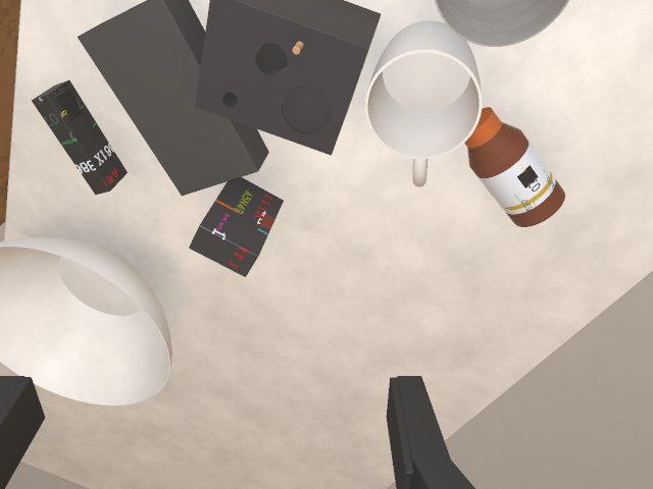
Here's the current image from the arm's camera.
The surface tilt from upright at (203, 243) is 90 deg.
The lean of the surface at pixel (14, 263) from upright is 42 deg.
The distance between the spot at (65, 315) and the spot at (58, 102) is 11.3 inches.
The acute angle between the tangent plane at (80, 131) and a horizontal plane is 90 deg.
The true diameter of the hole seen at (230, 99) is 0.4 inches.
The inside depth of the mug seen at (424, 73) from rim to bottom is 2.7 inches.
